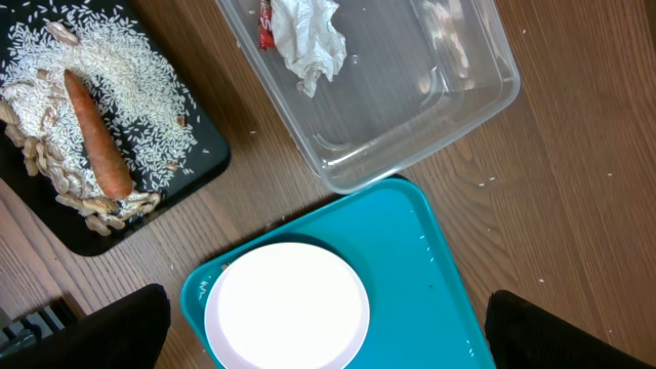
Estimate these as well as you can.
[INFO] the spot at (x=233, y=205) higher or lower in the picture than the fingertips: higher
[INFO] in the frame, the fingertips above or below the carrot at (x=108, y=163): below
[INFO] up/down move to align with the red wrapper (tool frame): up: 5.4 centimetres
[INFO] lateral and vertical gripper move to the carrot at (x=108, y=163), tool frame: left: 20.9 centimetres, down: 4.6 centimetres
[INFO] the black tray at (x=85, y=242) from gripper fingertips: 34.7 centimetres
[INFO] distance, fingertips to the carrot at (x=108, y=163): 30.5 centimetres
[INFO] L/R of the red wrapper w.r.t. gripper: left
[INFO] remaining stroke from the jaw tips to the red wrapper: 27.7 centimetres
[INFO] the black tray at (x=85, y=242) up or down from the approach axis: down
